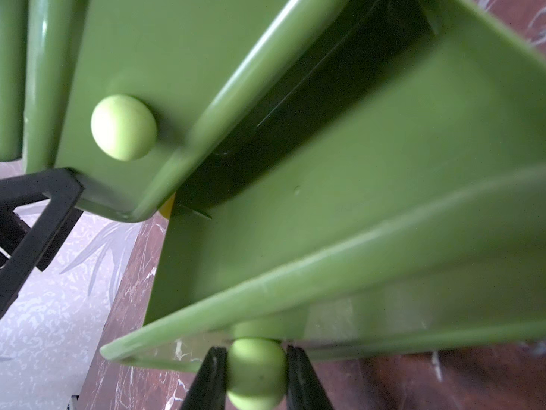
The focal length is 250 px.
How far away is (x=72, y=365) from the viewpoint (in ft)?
1.609

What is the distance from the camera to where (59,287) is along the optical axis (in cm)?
50.2

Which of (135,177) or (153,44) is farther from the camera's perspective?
(135,177)

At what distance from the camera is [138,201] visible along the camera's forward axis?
0.154 m

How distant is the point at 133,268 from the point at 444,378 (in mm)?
514

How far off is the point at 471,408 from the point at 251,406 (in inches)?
2.65

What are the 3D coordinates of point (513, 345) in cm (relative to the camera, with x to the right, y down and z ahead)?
(7.1, 3.9, 7.9)

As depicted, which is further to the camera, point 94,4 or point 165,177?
point 165,177

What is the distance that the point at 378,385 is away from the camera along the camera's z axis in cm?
9.9

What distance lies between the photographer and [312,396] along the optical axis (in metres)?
0.068

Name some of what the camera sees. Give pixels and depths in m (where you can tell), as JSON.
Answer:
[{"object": "knob", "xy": [254, 399], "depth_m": 0.077}, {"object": "pulled-out bottom drawer", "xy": [331, 228]}]

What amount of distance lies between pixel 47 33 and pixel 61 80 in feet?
0.057

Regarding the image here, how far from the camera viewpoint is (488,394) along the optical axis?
78 mm

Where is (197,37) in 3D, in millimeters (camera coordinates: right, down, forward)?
(-26, -53, 85)

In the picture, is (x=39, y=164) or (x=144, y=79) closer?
(x=144, y=79)

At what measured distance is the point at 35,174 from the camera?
119 mm

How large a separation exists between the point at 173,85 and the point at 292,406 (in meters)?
0.109

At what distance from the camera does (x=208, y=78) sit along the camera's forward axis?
0.314 ft
